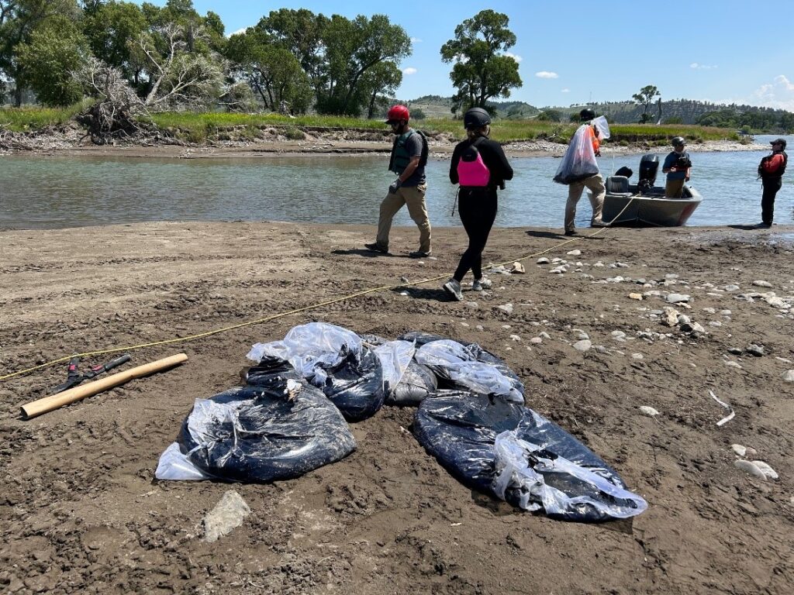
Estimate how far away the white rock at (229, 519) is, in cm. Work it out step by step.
Edge pixels: (242, 497), (206, 540)
Real span ≈ 25.9 cm
Span in pixels = √((242 − 206)² + (540 − 497)²) = 56 px
Focal length ≈ 540 px
Depth = focal length × real span ÷ span in pixels = 540 × 25.9 ÷ 56 = 249.8 cm
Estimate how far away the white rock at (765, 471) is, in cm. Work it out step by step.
Edge pixels: (756, 460), (775, 479)
Real span ≈ 15.4 cm
Span in pixels = √((775 − 756)² + (479 − 460)²) = 27 px
Depth = focal length × real span ÷ span in pixels = 540 × 15.4 ÷ 27 = 308.0 cm
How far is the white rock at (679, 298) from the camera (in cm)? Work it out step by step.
Edge pixels: (665, 298), (690, 298)
Real span ≈ 26.5 cm
Span in pixels = 690 − 665 = 25 px
Depth = focal length × real span ÷ span in pixels = 540 × 26.5 ÷ 25 = 572.4 cm
